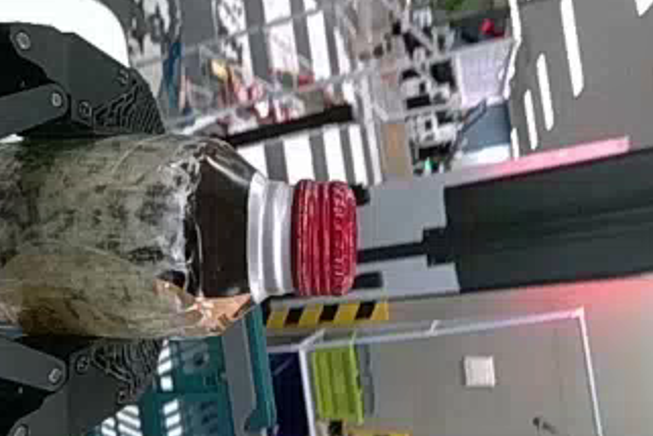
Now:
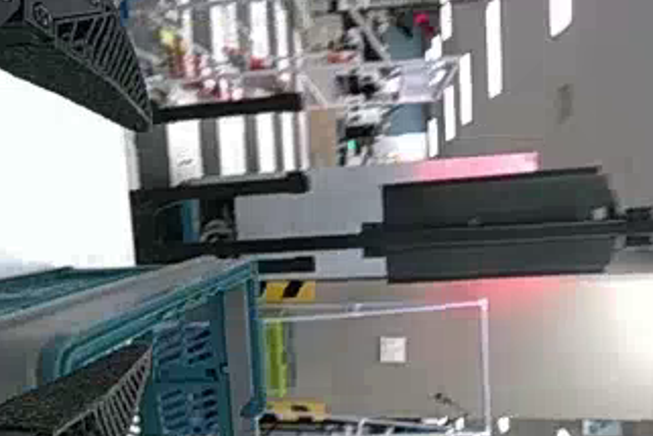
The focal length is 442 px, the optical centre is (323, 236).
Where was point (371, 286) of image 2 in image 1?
[451, 302]
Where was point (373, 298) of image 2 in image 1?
[454, 315]
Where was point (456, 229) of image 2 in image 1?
[533, 224]
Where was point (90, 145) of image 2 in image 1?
hidden
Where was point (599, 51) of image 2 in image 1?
out of view
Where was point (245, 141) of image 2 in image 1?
[313, 167]
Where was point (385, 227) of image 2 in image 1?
[450, 231]
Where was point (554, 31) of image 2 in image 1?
[641, 8]
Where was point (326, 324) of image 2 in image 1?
[403, 346]
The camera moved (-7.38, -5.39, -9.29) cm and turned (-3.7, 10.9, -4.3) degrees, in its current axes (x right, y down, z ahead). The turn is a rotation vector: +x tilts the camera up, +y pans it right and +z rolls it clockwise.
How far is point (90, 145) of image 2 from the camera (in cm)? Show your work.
In image 1: hidden, so can't triangulate
Depth ≈ 60.6 cm
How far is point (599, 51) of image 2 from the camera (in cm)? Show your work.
In image 1: out of view, so can't triangulate
Depth ≈ 320.6 cm
